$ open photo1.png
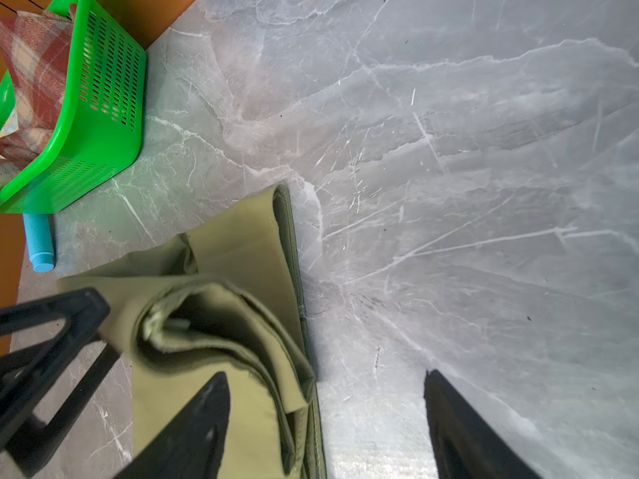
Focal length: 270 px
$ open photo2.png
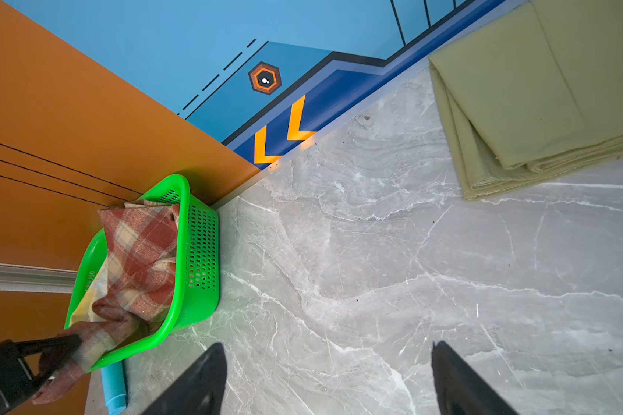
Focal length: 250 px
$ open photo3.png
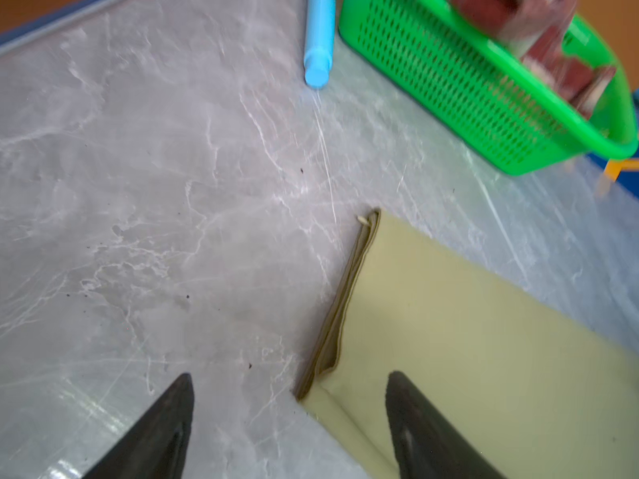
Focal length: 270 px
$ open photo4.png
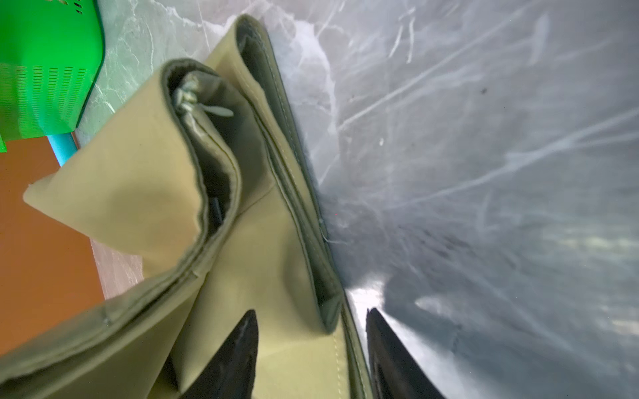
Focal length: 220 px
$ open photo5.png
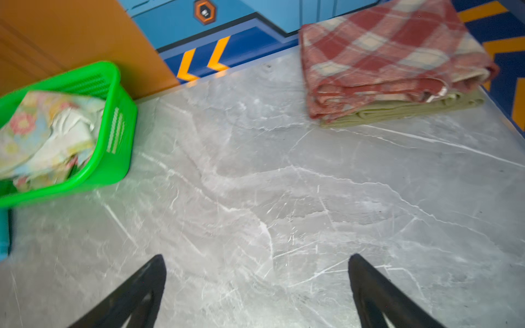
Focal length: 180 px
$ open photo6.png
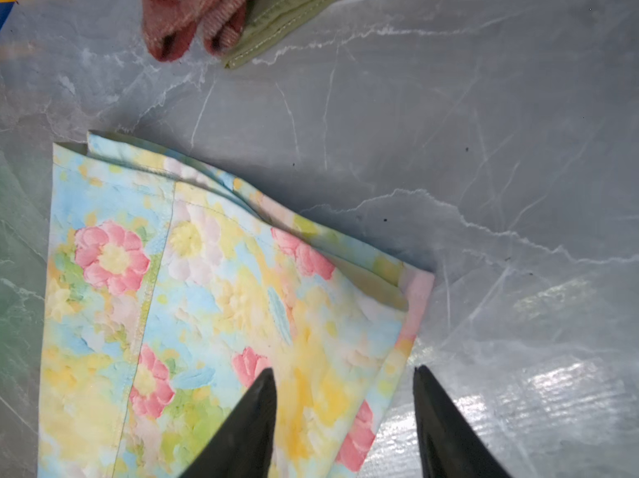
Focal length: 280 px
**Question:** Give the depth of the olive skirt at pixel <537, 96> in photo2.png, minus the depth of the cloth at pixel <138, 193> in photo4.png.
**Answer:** 135 mm

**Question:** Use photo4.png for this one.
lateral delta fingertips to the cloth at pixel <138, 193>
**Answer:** Left 86 mm

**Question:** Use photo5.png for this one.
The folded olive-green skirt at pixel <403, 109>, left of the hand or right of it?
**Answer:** Right

